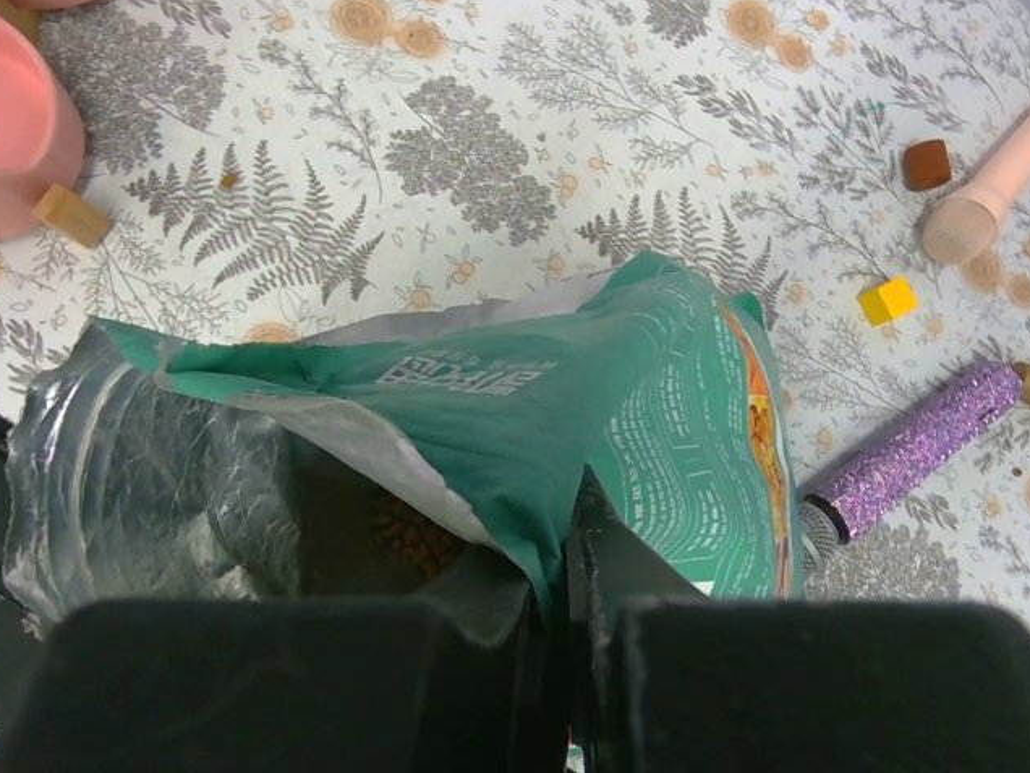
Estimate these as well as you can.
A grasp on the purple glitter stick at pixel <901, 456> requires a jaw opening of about 0.037 meters.
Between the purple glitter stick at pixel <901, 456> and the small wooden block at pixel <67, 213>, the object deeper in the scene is the purple glitter stick.
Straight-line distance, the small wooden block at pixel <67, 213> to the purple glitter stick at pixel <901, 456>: 0.532 meters.
